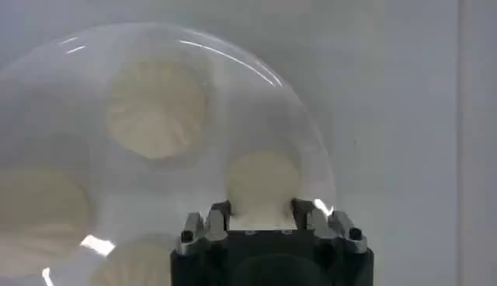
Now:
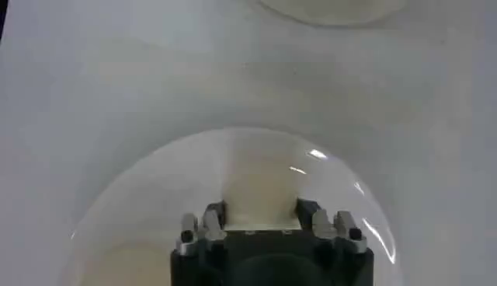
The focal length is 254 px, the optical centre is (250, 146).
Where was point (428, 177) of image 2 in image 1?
[350, 76]
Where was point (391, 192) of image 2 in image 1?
[314, 93]
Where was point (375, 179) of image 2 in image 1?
[296, 80]
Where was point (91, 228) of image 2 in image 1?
out of view
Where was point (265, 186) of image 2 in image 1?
[172, 88]
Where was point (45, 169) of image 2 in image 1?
out of view
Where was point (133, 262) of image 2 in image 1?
[25, 185]
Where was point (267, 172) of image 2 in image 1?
[171, 72]
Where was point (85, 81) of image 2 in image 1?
out of view
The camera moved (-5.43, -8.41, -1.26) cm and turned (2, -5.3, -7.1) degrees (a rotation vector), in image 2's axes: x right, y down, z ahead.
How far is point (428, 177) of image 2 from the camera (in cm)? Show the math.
In image 1: (350, 76)
Lens distortion: small
With the camera's turn undone = (350, 76) rotated by (-2, 5.3, 7.1) degrees = (385, 97)
Parallax in y = 97 - 177 = -80 px
Pixels from centre = 97 - 146 = -49 px
Depth = (focal length * move down - pixels from centre * move ahead) / parallax = (254 * (-8.41) - (-49) * (-1.26)) / (-80) = (-2136.14 - 61.74) / (-80) = -2197.88 / (-80) = 27.5 cm
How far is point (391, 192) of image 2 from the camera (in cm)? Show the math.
In image 1: (314, 93)
Lens distortion: small
With the camera's turn undone = (314, 93) rotated by (-2, 5.3, 7.1) degrees = (345, 111)
Parallax in y = 111 - 192 = -81 px
Pixels from centre = 111 - 146 = -35 px
Depth = (focal length * move down - pixels from centre * move ahead) / parallax = (254 * (-8.41) - (-35) * (-1.26)) / (-81) = (-2136.14 - 44.1) / (-81) = -2180.24 / (-81) = 26.9 cm
